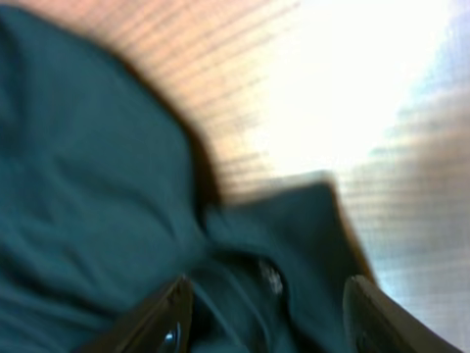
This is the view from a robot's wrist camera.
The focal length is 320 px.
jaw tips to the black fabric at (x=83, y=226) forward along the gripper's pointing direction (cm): 12.2
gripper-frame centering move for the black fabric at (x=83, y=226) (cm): left 13.5 / down 6.0
